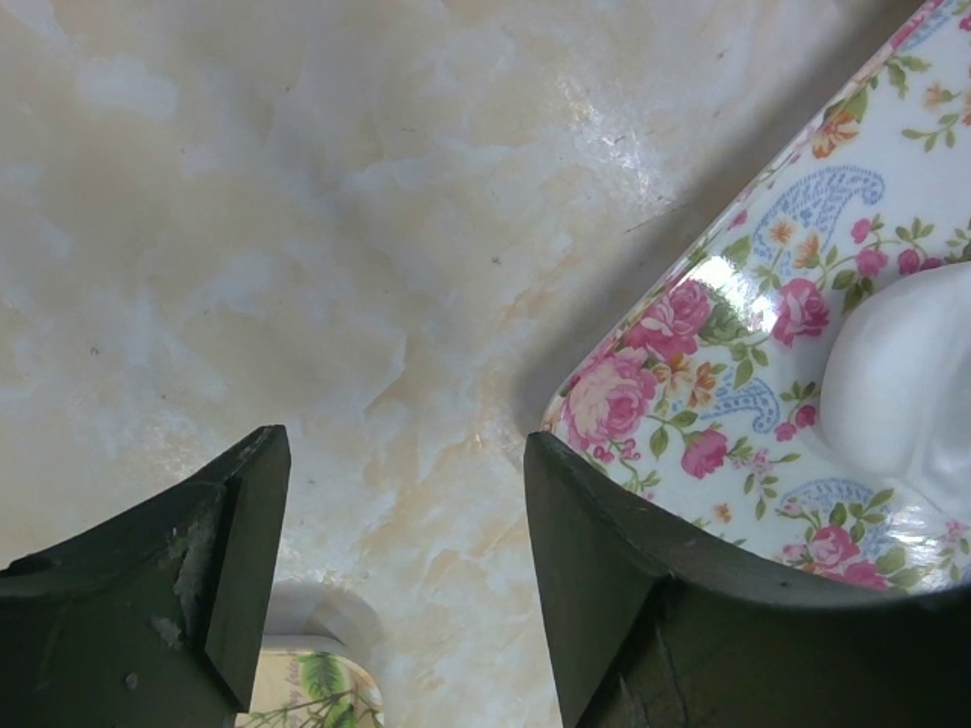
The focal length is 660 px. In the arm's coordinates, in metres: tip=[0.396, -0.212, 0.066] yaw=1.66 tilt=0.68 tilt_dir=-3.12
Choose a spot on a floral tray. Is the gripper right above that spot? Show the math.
Floral tray: pixel (892, 197)
Going straight down, the gripper lands at: (392, 399)
Gap right in the picture ≈ 0.146 m
Gap up in the picture ≈ 0.059 m
Picture right, in the arm's axes = (cos(yaw), sin(yaw)) = (cos(1.66), sin(1.66)) = (-0.089, 0.996)
Picture up, in the arm's axes = (-sin(yaw), cos(yaw)) = (-0.996, -0.089)
Move = gap right · picture right + gap up · picture up = 0.146 · (-0.089, 0.996) + 0.059 · (-0.996, -0.089) = (-0.072, 0.140) m
New position = tip + move = (0.396, -0.212) + (-0.072, 0.140) = (0.324, -0.072) m
Length of the move = √((-0.072)² + 0.140²) = 0.157 m
Lined up (within 0.02 m)? 0.157 ≥ 0.02, so no
